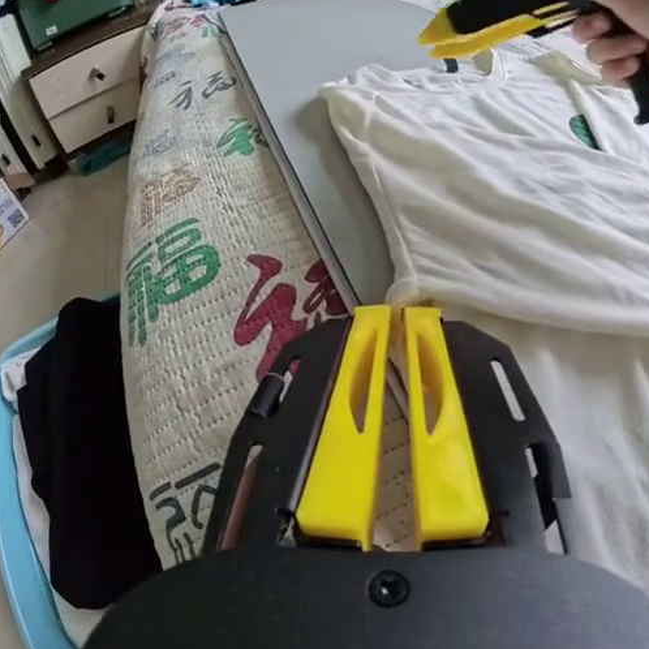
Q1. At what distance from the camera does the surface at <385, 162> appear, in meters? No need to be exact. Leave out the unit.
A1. 0.25

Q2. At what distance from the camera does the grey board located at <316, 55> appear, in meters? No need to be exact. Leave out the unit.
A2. 0.44

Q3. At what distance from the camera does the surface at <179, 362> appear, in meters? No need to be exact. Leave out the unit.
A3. 0.21

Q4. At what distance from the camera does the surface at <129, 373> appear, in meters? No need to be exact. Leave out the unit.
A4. 0.24

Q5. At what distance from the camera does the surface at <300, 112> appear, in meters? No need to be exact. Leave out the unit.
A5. 0.33

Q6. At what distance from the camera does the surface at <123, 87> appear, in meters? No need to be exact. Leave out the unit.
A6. 1.04

